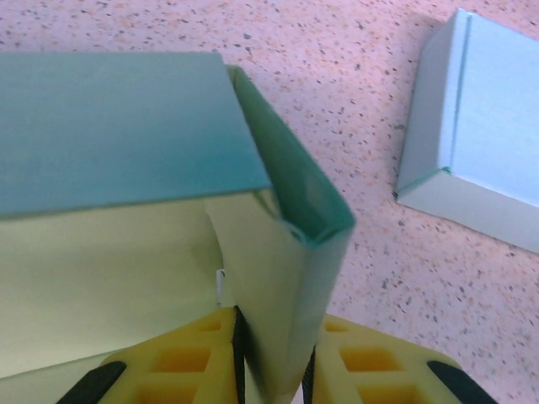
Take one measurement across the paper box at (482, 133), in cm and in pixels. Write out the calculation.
True span ≈ 11.2 cm
Edges: (466, 224), (502, 27)
Apparent span = √((502 - 466)² + (224 - 27)²) = 200 px
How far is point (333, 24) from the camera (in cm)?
21.4
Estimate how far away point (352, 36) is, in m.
0.215
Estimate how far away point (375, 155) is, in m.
0.197
